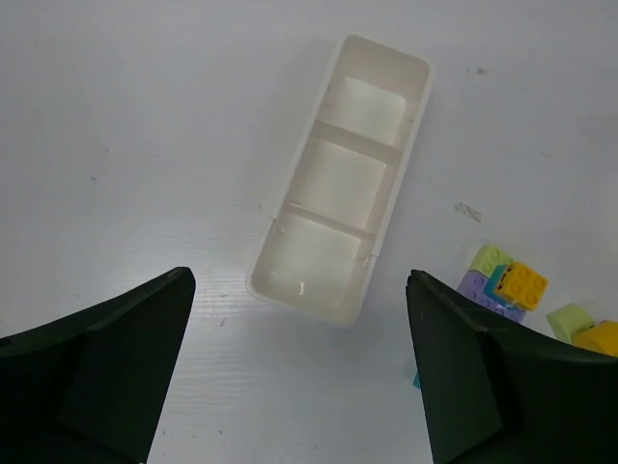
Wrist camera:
**Question:** depth from camera for point x=321, y=49
I need it in millimetres.
**Answer:** roughly 421 millimeters

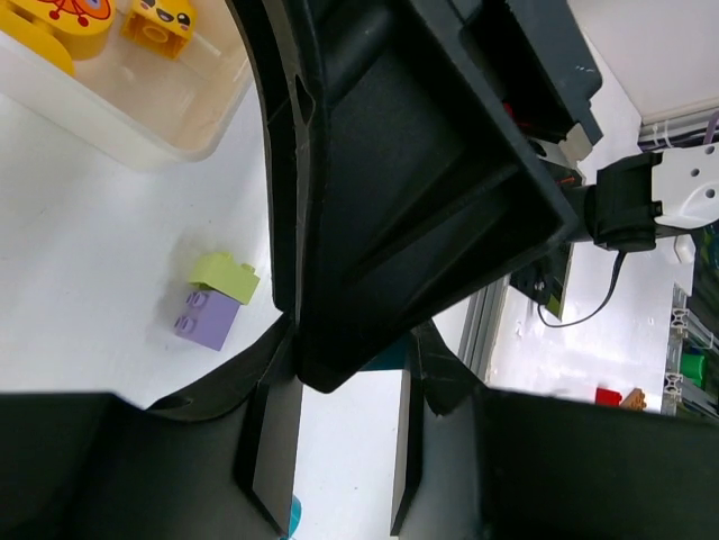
**Question:** depth from camera for point x=546, y=288
I need it in millimetres.
**Answer:** roughly 525 millimeters

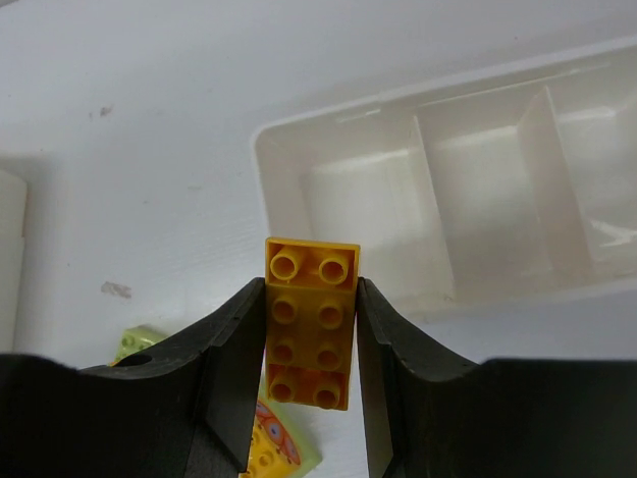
**Question:** depth from camera for point x=346, y=237
I need it in millimetres.
**Answer:** roughly 333 millimeters

